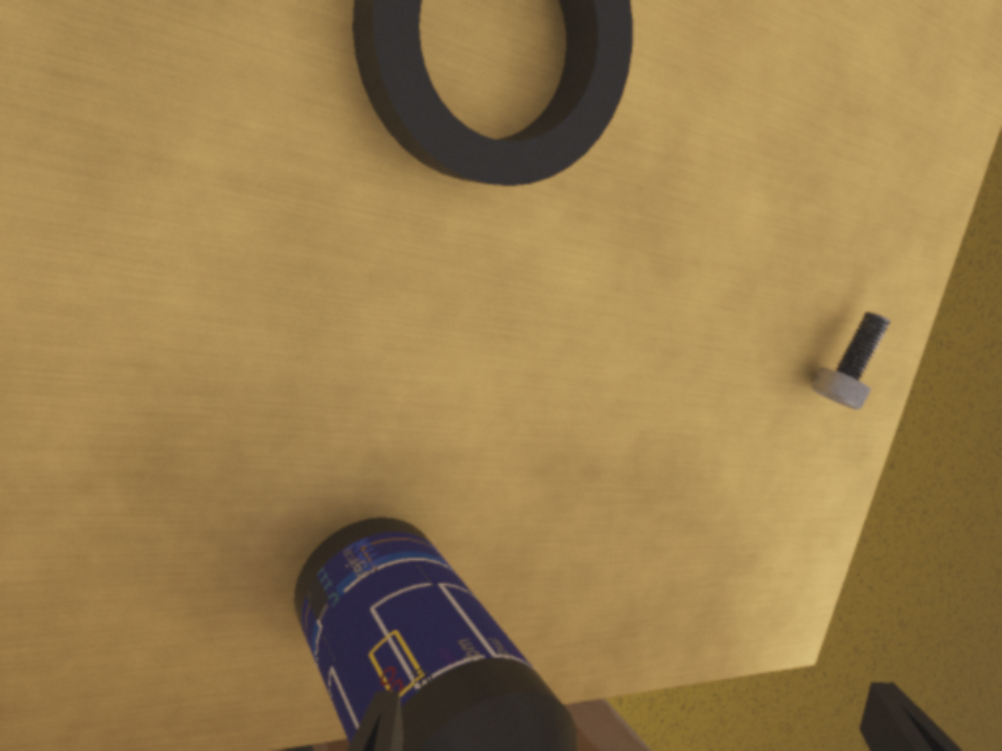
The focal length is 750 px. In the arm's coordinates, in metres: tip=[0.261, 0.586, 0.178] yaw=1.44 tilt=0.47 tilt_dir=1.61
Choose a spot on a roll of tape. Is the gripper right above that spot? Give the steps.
Roll of tape: pixel (475, 154)
Going straight down, the gripper lands at: (268, 315)
Offset right in the picture ~ 0.079 m
Offset up in the picture ~ 0.059 m
Picture right, in the arm's axes = (cos(yaw), sin(yaw)) = (cos(1.44), sin(1.44)) = (0.130, 0.991)
Picture up, in the arm's axes = (-sin(yaw), cos(yaw)) = (-0.991, 0.130)
Move = offset right * picture right + offset up * picture up = 0.079 * (0.130, 0.991) + 0.059 * (-0.991, 0.130) = (-0.048, 0.086) m
Target = tip + move = (0.261, 0.586) + (-0.048, 0.086) = (0.213, 0.672) m
Length of the move = sqrt((-0.048)**2 + 0.086**2) = 0.098 m
Lined up (within 0.02 m)? 0.098 >= 0.02, so no
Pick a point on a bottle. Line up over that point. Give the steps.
Bottle: pixel (420, 646)
Going straight down, the gripper lands at: (268, 315)
Offset right in the picture ~ 0.023 m
Offset up in the picture ~ -0.100 m
Picture right, in the arm's axes = (cos(yaw), sin(yaw)) = (cos(1.44), sin(1.44)) = (0.130, 0.991)
Picture up, in the arm's axes = (-sin(yaw), cos(yaw)) = (-0.991, 0.130)
Move = offset right * picture right + offset up * picture up = 0.023 * (0.130, 0.991) + (-0.100) * (-0.991, 0.130) = (0.102, 0.010) m
Target = tip + move = (0.261, 0.586) + (0.102, 0.010) = (0.363, 0.596) m
Length of the move = sqrt(0.102**2 + 0.010**2) = 0.102 m
Lined up to begin with (within 0.02 m)? 0.102 >= 0.02, so no
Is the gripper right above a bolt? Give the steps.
Bolt: pixel (852, 365)
Going straight down, the gripper lands at: (268, 315)
Offset right in the picture ~ 0.324 m
Offset up in the picture ~ -0.066 m
Picture right, in the arm's axes = (cos(yaw), sin(yaw)) = (cos(1.44), sin(1.44)) = (0.130, 0.991)
Picture up, in the arm's axes = (-sin(yaw), cos(yaw)) = (-0.991, 0.130)
Move = offset right * picture right + offset up * picture up = 0.324 * (0.130, 0.991) + (-0.066) * (-0.991, 0.130) = (0.108, 0.313) m
Target = tip + move = (0.261, 0.586) + (0.108, 0.313) = (0.369, 0.899) m
Length of the move = sqrt(0.108**2 + 0.313**2) = 0.331 m
Lined up (within 0.02 m)? 0.331 >= 0.02, so no
